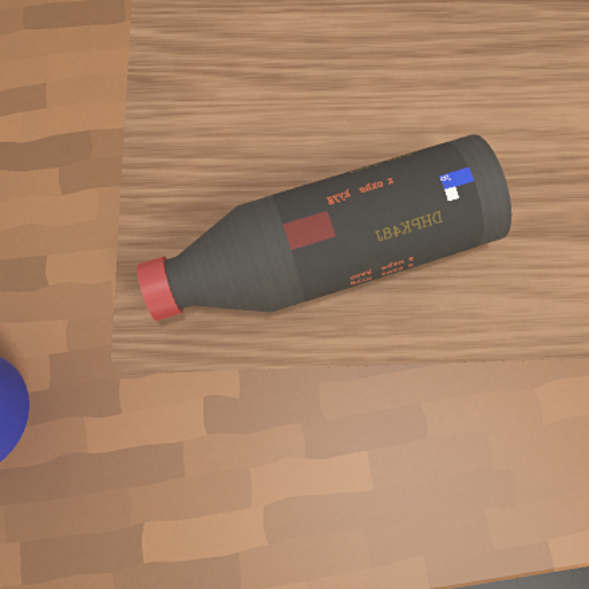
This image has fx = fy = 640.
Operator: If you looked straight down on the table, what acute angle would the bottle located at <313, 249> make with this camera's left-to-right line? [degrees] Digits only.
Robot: 18
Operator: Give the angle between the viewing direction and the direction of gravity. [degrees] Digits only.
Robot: 14
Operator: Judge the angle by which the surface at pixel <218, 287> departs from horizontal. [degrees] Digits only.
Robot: 46
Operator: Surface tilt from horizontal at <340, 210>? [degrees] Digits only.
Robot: 3
